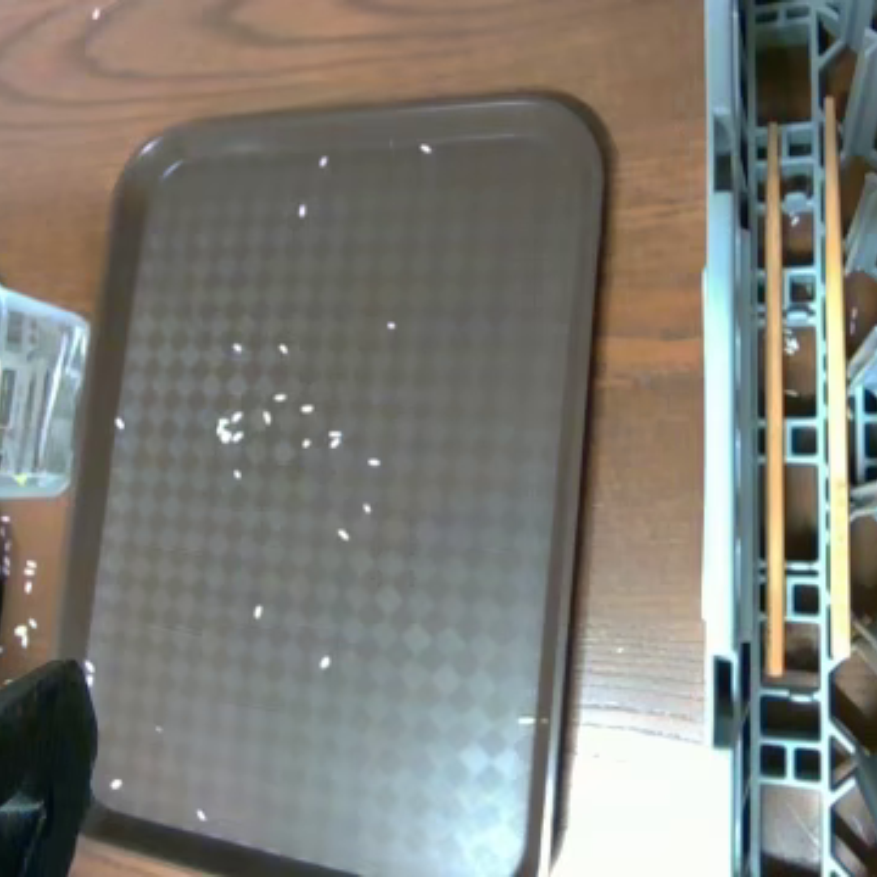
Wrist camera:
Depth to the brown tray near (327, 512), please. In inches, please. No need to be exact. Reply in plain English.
Its depth is about 16 inches.
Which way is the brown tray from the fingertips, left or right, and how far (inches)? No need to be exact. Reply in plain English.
4 inches left, more or less.
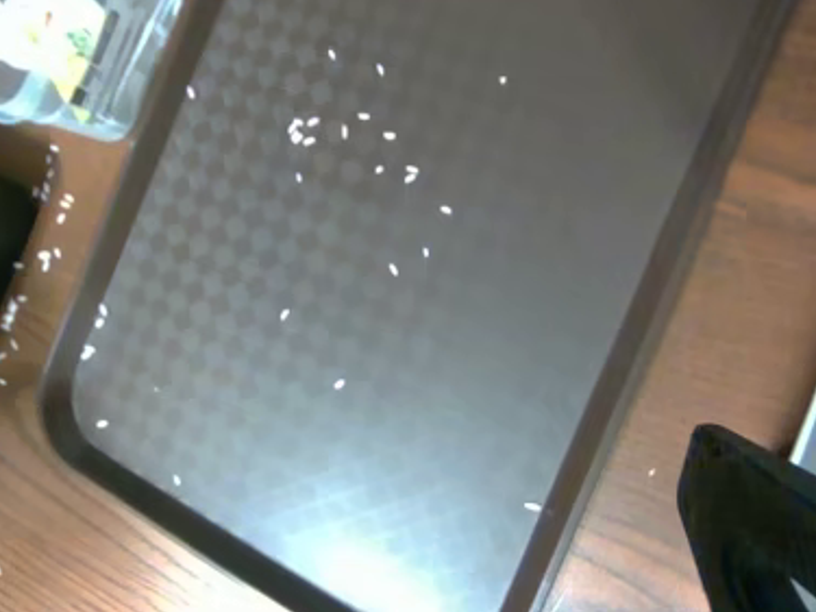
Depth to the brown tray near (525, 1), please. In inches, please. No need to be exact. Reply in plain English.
Its depth is about 14 inches.
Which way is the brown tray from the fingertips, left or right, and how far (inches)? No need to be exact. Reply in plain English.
4 inches right, more or less.
